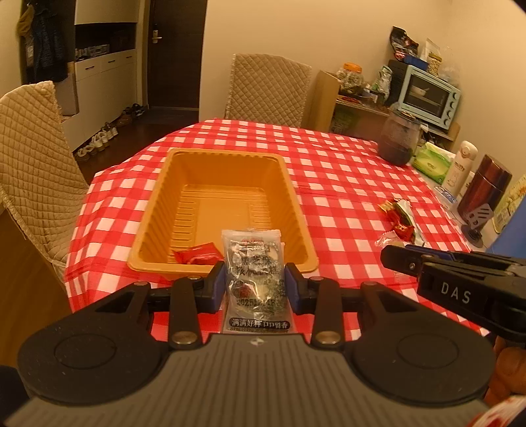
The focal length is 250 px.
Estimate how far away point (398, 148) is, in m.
0.657
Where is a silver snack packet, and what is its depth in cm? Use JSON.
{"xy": [253, 263], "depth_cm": 14.9}
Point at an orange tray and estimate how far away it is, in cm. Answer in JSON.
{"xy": [217, 158], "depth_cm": 45.0}
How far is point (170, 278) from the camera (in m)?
0.278
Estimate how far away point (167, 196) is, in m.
0.367
